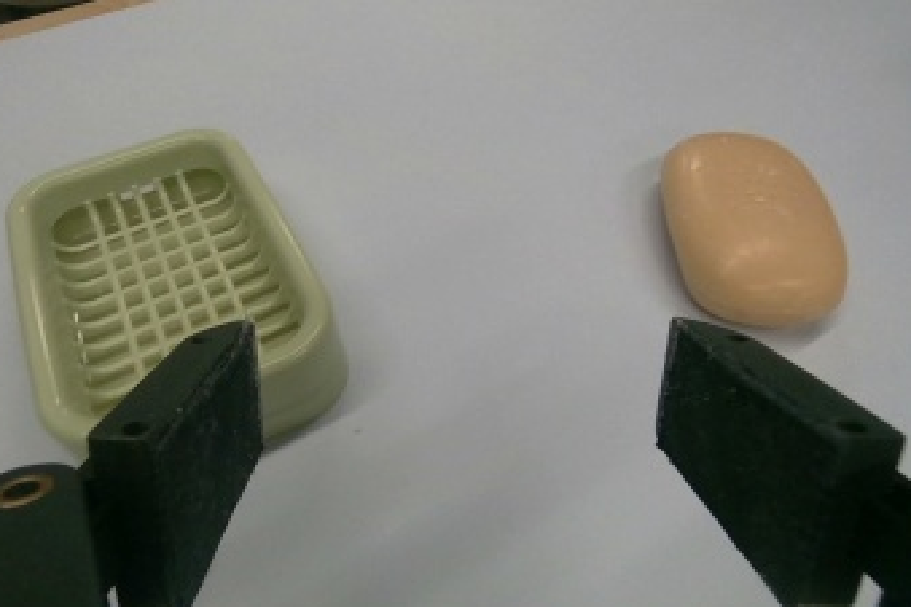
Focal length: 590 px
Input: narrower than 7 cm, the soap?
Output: yes
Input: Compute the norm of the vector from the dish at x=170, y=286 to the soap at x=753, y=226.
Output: about 20 cm
